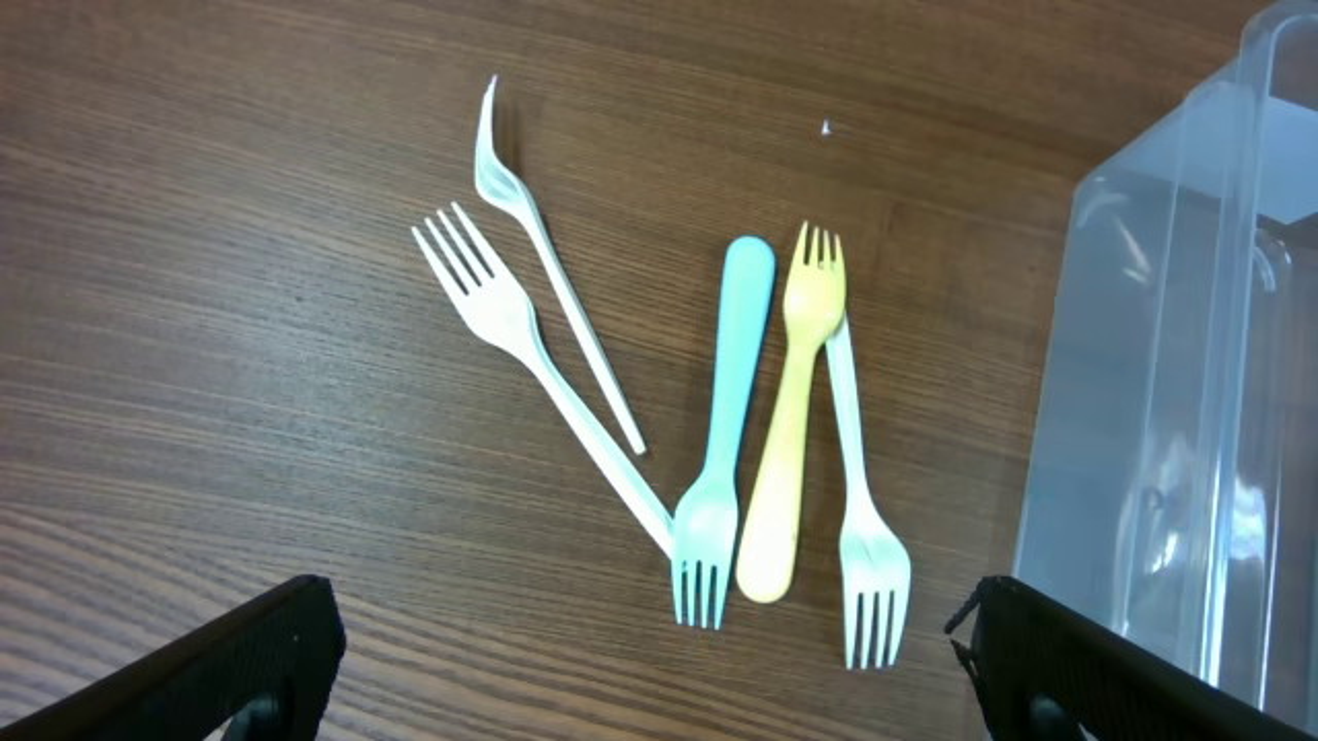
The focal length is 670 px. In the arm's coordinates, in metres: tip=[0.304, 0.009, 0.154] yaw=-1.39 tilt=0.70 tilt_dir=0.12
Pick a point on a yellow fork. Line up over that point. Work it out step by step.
Yellow fork: pixel (816, 278)
Spot straight below the gripper: (631, 562)
Offset right in the picture ≈ 0.075 m
Offset up in the picture ≈ 0.116 m
Picture right, in the arm's axes = (cos(yaw), sin(yaw)) = (cos(-1.39), sin(-1.39)) = (0.180, -0.984)
Picture up, in the arm's axes = (-sin(yaw), cos(yaw)) = (0.984, 0.180)
Move = offset right × picture right + offset up × picture up = 0.075 × (0.180, -0.984) + 0.116 × (0.984, 0.180) = (0.128, -0.053) m
New position = tip + move = (0.304, 0.009) + (0.128, -0.053) = (0.432, -0.044) m
Length of the move = √(0.128² + (-0.053)²) = 0.139 m
Already lined up (within 0.02 m)? 0.139 ≥ 0.02, so no
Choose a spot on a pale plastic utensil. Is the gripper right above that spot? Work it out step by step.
Pale plastic utensil: pixel (707, 507)
Spot straight below the gripper: (631, 562)
Offset right in the picture ≈ 0.029 m
Offset up in the picture ≈ 0.021 m
Picture right, in the arm's axes = (cos(yaw), sin(yaw)) = (cos(-1.39), sin(-1.39)) = (0.180, -0.984)
Picture up, in the arm's axes = (-sin(yaw), cos(yaw)) = (0.984, 0.180)
Move = offset right × picture right + offset up × picture up = 0.029 × (0.180, -0.984) + 0.021 × (0.984, 0.180) = (0.026, -0.025) m
New position = tip + move = (0.304, 0.009) + (0.026, -0.025) = (0.330, -0.016) m
Length of the move = √(0.026² + (-0.025)²) = 0.036 m
Lined up (within 0.02 m)? 0.036 ≥ 0.02, so no
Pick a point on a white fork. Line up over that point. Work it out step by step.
White fork: pixel (876, 558)
Spot straight below the gripper: (631, 562)
Offset right in the picture ≈ 0.096 m
Offset up in the picture ≈ 0.003 m
Picture right, in the arm's axes = (cos(yaw), sin(yaw)) = (cos(-1.39), sin(-1.39)) = (0.180, -0.984)
Picture up, in the arm's axes = (-sin(yaw), cos(yaw)) = (0.984, 0.180)
Move = offset right × picture right + offset up × picture up = 0.096 × (0.180, -0.984) + 0.003 × (0.984, 0.180) = (0.020, -0.094) m
New position = tip + move = (0.304, 0.009) + (0.020, -0.094) = (0.324, -0.085) m
Length of the move = √(0.020² + (-0.094)²) = 0.096 m
Already lined up (within 0.02 m)? 0.096 ≥ 0.02, so no
